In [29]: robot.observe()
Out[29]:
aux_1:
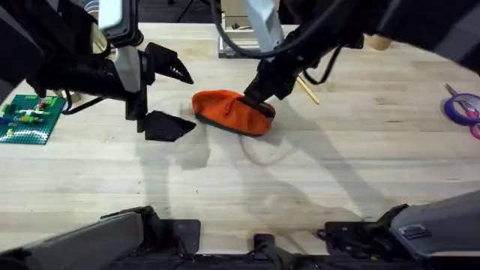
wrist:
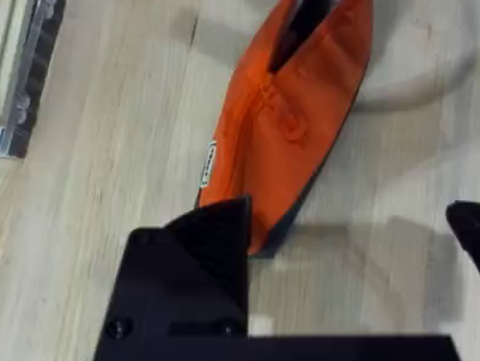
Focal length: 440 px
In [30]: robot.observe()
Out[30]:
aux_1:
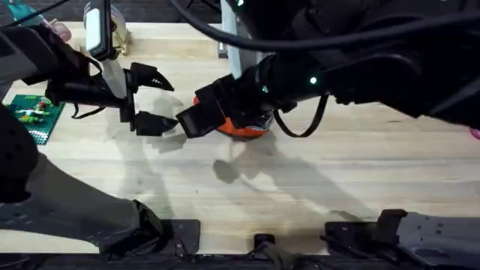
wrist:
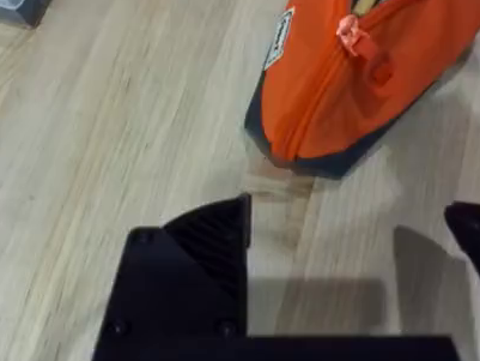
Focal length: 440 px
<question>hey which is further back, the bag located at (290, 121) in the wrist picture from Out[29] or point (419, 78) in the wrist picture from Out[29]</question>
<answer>point (419, 78) in the wrist picture from Out[29]</answer>
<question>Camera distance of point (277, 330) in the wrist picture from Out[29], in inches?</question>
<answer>14.0</answer>
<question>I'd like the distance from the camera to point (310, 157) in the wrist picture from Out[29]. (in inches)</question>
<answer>13.1</answer>
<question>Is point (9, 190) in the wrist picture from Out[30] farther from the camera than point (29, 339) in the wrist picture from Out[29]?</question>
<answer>no</answer>
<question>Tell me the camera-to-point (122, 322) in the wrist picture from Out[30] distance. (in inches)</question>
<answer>5.1</answer>
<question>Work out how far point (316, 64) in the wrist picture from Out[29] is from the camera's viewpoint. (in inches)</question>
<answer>12.2</answer>
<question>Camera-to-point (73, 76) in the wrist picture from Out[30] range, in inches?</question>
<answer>12.7</answer>
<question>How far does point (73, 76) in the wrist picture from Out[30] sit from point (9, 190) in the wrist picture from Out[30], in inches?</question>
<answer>3.7</answer>
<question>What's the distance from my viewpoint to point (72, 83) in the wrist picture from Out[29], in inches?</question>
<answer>16.8</answer>
